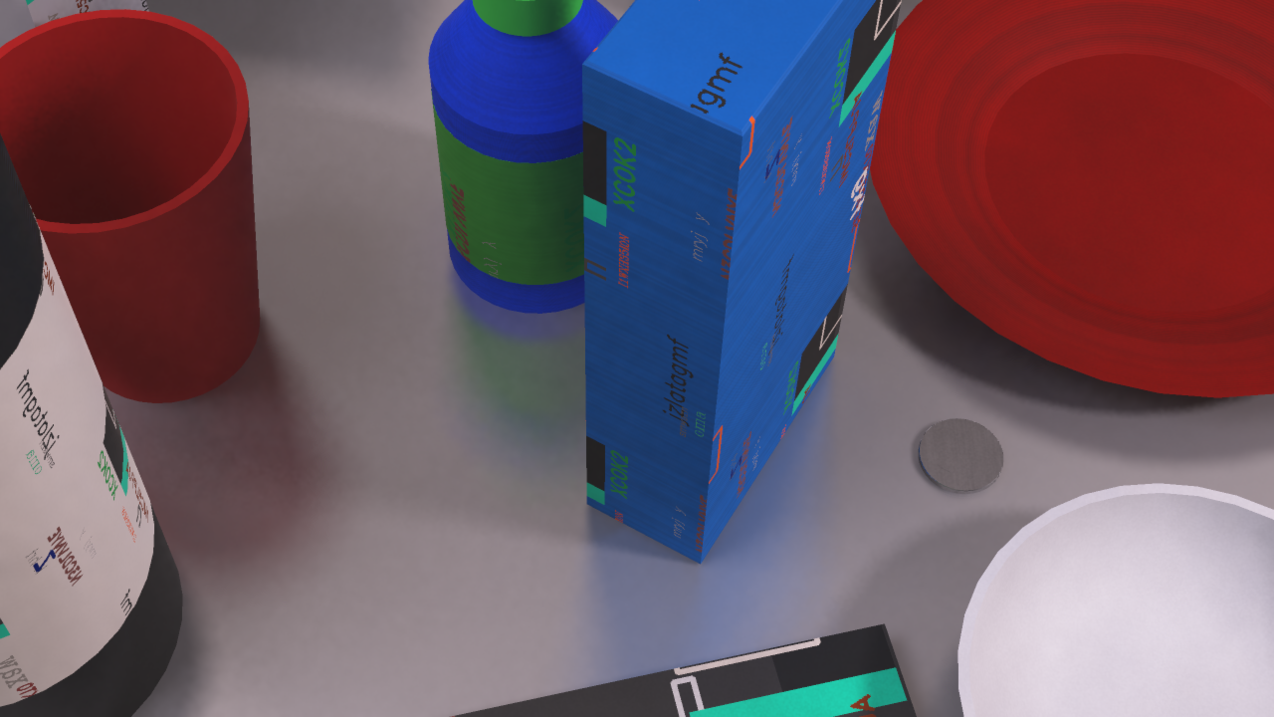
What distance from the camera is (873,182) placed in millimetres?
576

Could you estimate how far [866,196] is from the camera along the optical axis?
0.597 metres

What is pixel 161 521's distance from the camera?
526mm

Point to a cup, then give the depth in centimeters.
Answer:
(127, 152), 53.9 centimeters

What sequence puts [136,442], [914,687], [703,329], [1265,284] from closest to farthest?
[703,329] → [914,687] → [136,442] → [1265,284]

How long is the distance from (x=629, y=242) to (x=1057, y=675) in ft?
0.592

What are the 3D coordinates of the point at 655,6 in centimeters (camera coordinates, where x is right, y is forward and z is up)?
(0.4, 38.7, 7.4)

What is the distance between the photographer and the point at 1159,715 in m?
0.493

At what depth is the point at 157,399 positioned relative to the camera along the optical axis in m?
0.546

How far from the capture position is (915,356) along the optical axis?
56.2cm

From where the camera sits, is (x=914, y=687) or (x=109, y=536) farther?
(x=914, y=687)

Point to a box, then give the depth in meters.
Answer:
(718, 240), 0.399 meters

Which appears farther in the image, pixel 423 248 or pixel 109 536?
pixel 423 248

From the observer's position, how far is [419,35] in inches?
24.95

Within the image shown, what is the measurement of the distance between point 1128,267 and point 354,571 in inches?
10.11

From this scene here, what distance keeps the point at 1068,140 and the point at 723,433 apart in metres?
0.202

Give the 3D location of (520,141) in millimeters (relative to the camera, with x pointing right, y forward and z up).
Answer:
(-32, 502, 59)

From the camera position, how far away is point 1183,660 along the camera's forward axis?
50.3 cm

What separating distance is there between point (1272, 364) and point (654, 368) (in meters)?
0.204
